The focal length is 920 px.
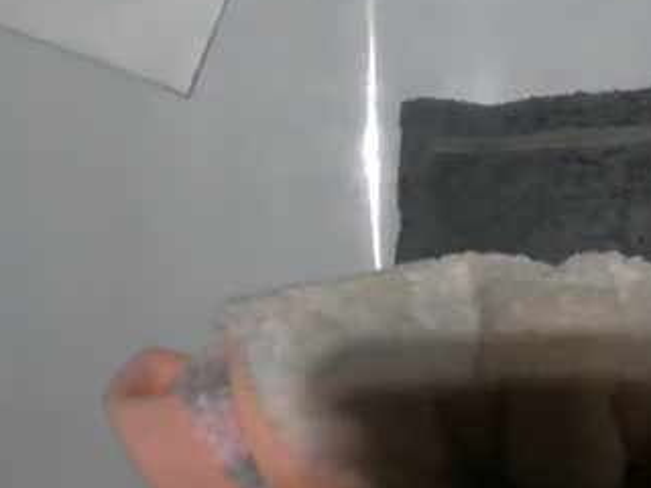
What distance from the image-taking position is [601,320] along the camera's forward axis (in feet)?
0.489

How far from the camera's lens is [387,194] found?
15.00 inches

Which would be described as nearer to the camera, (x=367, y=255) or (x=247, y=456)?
(x=247, y=456)

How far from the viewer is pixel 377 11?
386 millimetres

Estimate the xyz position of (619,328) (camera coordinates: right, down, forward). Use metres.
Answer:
(0.048, 0.014, 0.148)

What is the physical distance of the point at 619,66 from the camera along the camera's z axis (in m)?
0.377

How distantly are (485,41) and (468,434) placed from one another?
0.261 metres

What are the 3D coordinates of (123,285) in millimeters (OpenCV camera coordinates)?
(-84, 17, 390)

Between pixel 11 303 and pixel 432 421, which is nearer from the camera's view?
pixel 432 421

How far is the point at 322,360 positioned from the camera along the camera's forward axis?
0.506ft

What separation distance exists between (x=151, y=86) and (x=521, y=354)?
10.88 inches

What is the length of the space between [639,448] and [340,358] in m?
0.052

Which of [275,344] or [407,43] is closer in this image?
[275,344]

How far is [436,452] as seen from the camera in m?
0.151

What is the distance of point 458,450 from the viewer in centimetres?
15.1

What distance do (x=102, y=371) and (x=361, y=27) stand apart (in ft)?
0.585

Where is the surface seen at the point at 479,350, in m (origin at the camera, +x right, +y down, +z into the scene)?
(0.026, 0.018, 0.154)

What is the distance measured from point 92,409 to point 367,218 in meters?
0.139

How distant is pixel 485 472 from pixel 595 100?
24.7 centimetres

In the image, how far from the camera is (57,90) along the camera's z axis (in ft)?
1.294

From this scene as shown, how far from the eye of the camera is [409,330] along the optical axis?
0.511 feet
